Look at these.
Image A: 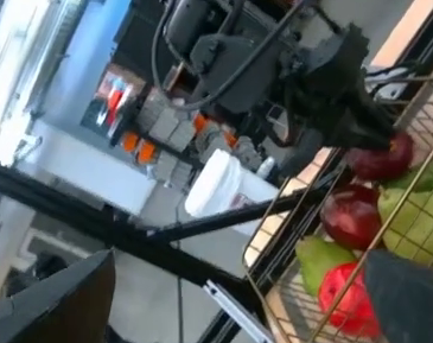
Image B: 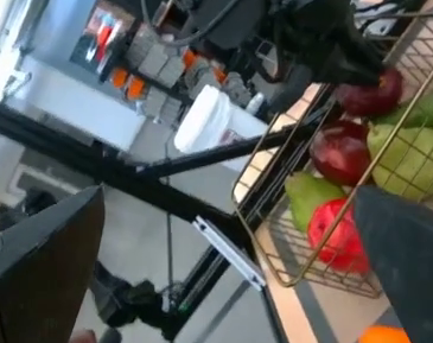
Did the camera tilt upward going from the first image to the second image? no
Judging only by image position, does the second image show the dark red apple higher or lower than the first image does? higher
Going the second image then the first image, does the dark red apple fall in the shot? yes
